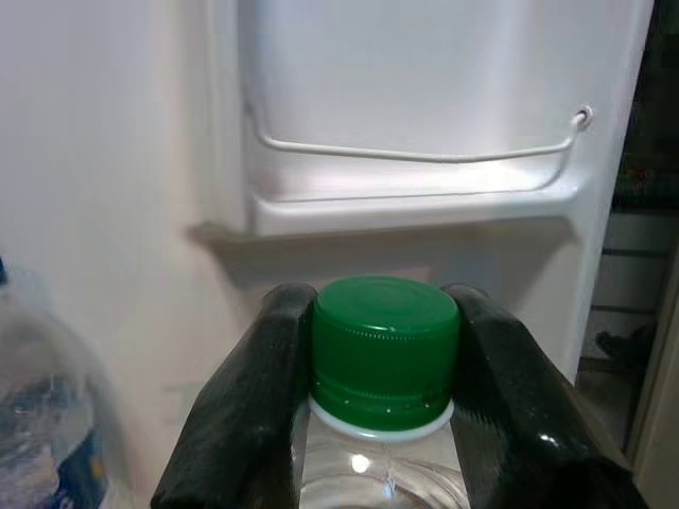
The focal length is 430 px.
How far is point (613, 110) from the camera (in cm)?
22.7
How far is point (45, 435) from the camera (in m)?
0.16
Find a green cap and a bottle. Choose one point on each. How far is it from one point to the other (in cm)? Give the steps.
Green cap: pixel (385, 331), depth ≈ 7.1 cm
Bottle: pixel (362, 339), depth ≈ 7.1 cm
Gap across the image ≈ 0.4 cm
Depth gap = 7.1 - 7.1 = 0.0 cm
Distance = √(gap across the image² + depth gap²) = √(0.4² + 0.0²) = 0.4 cm
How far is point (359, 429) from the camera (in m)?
0.07
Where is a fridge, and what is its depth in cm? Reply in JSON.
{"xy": [253, 190], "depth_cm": 20.0}
